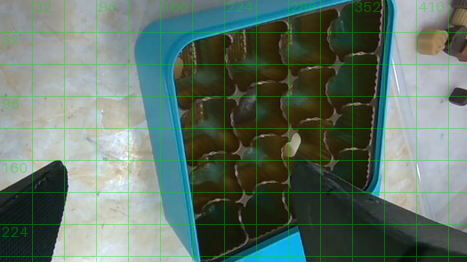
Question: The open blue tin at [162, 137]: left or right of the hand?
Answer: Left.

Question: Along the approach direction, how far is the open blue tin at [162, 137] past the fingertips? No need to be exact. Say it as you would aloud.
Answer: Eight centimetres.

